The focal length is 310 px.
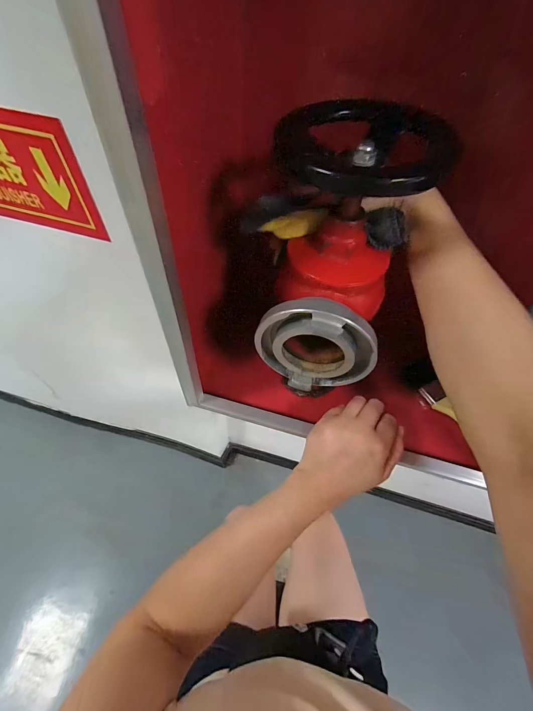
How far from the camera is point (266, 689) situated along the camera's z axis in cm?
25.1

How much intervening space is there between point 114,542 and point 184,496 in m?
0.271

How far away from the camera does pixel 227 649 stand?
1.601 ft

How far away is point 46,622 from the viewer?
90.2 centimetres

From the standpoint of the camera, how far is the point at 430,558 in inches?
18.45

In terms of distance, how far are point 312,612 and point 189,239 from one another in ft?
2.074

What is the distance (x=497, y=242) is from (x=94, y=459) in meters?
1.258

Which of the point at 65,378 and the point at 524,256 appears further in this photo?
the point at 65,378

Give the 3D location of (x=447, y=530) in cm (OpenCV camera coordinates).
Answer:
(27.2, 26.3, 45.9)

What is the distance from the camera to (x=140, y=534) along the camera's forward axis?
1129mm

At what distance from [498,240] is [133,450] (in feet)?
4.085

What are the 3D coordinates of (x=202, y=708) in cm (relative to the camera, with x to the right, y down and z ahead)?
(-4.9, 26.8, 23.2)

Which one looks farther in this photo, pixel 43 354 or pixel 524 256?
pixel 43 354

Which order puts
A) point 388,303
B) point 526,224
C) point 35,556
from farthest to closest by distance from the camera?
1. point 35,556
2. point 388,303
3. point 526,224

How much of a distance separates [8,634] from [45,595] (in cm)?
10.2

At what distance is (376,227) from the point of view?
0.259m

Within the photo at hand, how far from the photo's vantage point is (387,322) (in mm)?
437

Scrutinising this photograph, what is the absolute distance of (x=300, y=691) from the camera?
0.245 meters

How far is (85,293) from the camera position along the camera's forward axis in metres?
0.980

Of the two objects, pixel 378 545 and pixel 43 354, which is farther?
pixel 43 354

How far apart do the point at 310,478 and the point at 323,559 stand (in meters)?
0.396

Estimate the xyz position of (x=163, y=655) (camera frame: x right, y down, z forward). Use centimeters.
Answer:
(-9.2, 26.6, 27.2)

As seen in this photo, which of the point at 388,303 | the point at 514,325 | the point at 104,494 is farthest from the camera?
the point at 104,494
